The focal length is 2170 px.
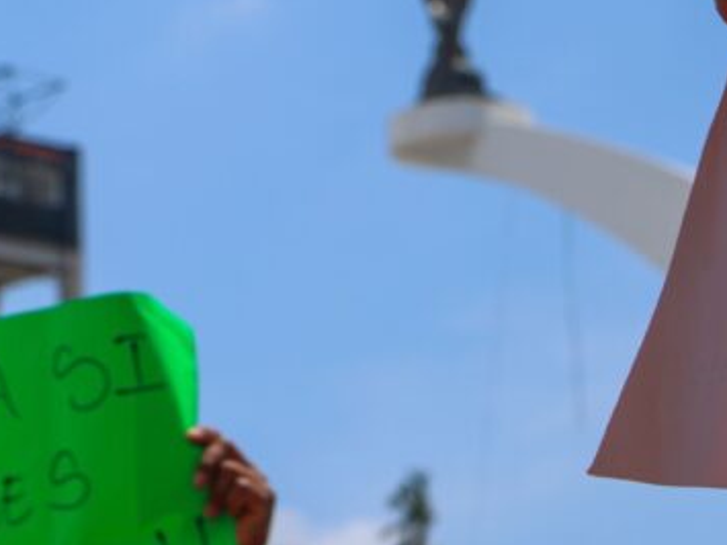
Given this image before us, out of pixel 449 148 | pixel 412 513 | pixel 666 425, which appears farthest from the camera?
pixel 412 513

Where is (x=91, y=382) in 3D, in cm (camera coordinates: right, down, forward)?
(-29, 12, 234)

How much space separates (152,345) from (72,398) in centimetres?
10

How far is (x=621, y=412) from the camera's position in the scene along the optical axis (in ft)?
4.14

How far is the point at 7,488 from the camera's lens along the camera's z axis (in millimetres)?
2333

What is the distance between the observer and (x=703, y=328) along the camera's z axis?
1292 mm

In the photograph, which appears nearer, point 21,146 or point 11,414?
point 11,414

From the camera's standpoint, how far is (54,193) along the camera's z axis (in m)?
49.3

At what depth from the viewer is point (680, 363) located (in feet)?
4.23

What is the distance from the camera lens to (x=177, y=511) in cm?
230

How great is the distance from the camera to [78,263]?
1936 inches

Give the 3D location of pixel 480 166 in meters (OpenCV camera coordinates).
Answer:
(1.05, -0.95, 19.44)

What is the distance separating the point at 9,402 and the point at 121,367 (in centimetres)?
13

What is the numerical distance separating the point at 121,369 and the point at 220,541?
0.21 meters

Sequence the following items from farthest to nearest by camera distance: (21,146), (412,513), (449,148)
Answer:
1. (412,513)
2. (21,146)
3. (449,148)

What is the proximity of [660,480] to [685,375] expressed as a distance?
6 centimetres

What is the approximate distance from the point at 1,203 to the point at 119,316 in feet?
153

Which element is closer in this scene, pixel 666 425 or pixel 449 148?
pixel 666 425

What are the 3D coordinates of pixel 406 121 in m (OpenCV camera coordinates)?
(0.38, -1.34, 19.36)

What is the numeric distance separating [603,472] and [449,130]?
17946 mm

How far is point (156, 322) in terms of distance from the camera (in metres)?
2.35

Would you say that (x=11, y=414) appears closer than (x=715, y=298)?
No

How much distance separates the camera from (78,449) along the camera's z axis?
233cm
